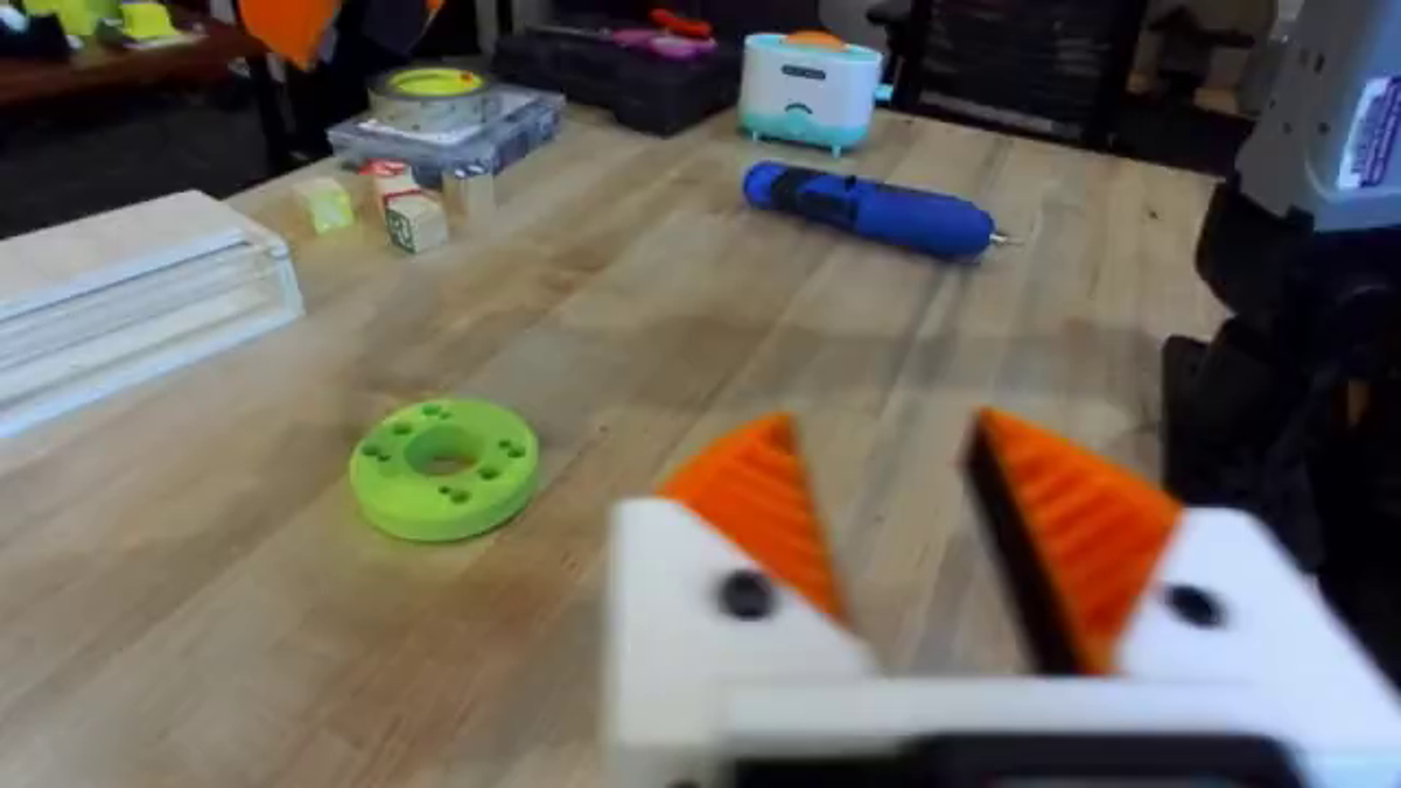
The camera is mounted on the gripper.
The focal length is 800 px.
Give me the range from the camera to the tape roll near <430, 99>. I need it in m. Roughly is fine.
Somewhere near 0.68 m.
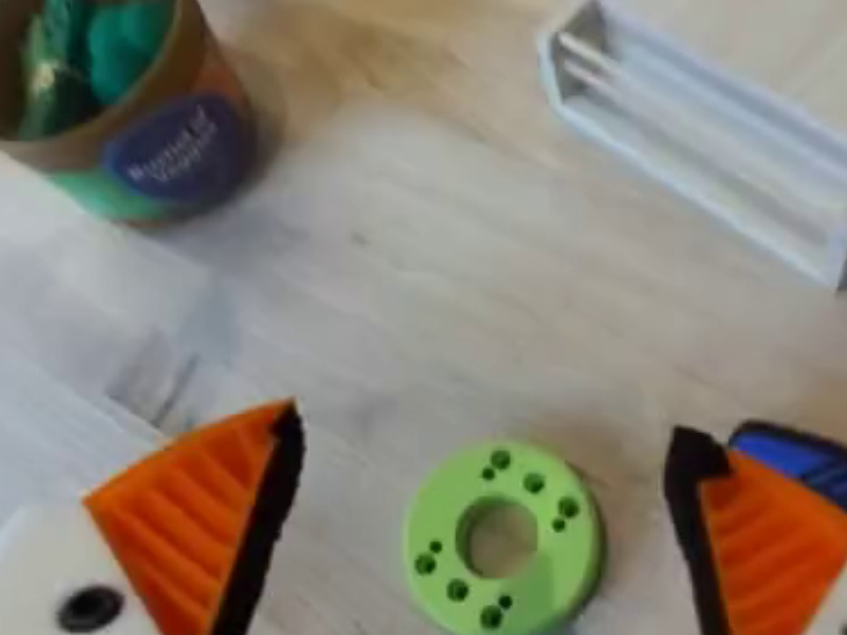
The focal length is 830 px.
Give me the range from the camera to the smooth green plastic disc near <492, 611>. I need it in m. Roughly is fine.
Somewhere near 0.36 m.
